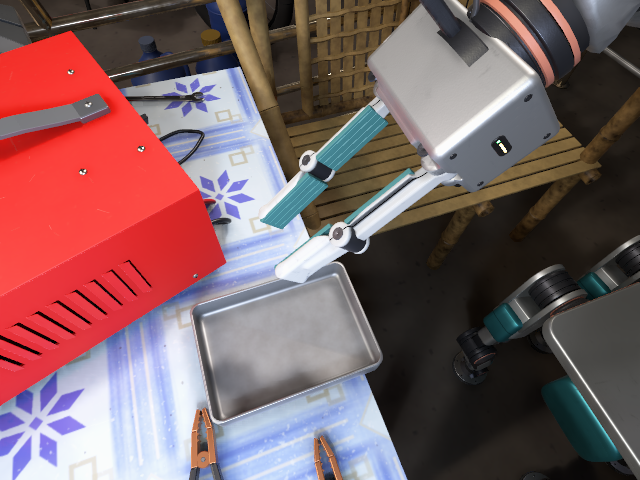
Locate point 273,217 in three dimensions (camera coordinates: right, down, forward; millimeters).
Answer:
(-38, -18, 308)

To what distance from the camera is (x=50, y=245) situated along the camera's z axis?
0.947ft

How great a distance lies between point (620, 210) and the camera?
142.5 cm

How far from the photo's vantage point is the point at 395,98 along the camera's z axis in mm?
223

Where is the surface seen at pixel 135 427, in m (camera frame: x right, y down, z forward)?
(-0.173, 0.176, 0.357)

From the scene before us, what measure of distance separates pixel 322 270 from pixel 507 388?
3.037ft

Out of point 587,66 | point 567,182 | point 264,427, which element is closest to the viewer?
point 264,427

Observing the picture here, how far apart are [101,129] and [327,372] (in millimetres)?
319

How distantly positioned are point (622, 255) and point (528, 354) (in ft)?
1.548

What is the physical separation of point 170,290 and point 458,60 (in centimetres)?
34.0

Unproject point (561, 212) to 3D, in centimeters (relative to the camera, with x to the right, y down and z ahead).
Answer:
(89.6, -10.2, 141.0)

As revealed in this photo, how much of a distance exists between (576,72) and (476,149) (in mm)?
2167

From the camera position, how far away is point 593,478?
38.32 inches

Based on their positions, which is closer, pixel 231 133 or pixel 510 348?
pixel 231 133

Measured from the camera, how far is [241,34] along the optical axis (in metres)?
0.724

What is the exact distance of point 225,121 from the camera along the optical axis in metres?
0.571

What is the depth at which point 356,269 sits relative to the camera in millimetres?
1257

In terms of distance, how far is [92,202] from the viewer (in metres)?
0.310

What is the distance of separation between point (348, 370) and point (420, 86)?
0.282 meters

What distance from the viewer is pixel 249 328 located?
1.334 feet

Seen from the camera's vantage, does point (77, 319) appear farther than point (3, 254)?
Yes

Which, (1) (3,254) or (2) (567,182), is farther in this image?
(2) (567,182)

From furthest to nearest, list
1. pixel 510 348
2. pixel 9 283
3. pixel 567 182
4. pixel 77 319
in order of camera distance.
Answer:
1. pixel 510 348
2. pixel 567 182
3. pixel 77 319
4. pixel 9 283
